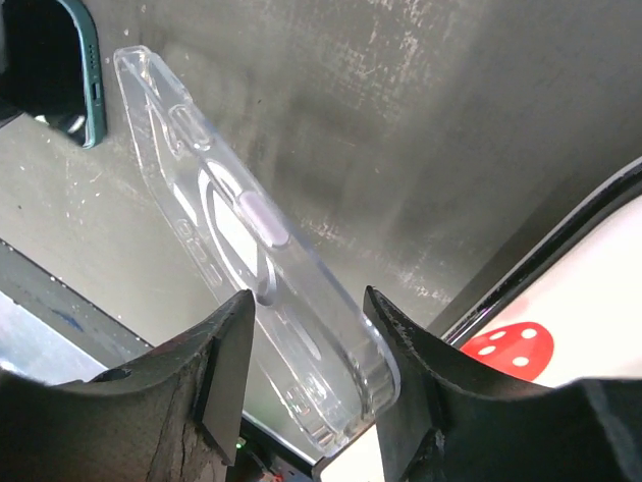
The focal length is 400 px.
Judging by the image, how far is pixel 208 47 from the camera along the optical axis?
0.142m

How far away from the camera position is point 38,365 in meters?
0.622

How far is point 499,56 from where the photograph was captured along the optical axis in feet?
0.337

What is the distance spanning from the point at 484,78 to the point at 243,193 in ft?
0.244

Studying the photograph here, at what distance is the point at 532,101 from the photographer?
10.5 centimetres

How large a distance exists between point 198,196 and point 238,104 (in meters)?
0.038

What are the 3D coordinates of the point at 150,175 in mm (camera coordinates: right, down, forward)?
(-82, -31, 191)

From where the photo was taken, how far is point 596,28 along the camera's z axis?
9.1 centimetres

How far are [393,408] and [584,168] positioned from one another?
0.082 meters

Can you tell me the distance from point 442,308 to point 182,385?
0.119m

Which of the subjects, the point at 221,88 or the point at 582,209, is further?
the point at 221,88

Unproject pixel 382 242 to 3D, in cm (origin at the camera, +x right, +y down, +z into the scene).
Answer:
(2.4, 0.0, 15.7)

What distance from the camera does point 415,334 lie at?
98 millimetres

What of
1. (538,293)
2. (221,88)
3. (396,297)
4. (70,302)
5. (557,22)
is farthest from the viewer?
(70,302)

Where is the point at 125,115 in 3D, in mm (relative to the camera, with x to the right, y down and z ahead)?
(-91, -59, 185)

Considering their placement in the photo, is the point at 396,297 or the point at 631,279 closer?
the point at 631,279

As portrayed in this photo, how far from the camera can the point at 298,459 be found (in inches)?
13.25

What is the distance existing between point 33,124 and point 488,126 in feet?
0.809

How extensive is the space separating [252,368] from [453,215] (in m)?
0.197

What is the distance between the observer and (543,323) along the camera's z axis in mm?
134

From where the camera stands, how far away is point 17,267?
1.277 feet

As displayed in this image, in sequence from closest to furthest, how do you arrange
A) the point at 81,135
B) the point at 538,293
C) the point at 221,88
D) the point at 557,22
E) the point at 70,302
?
the point at 557,22, the point at 538,293, the point at 221,88, the point at 81,135, the point at 70,302

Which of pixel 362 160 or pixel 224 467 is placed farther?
pixel 362 160
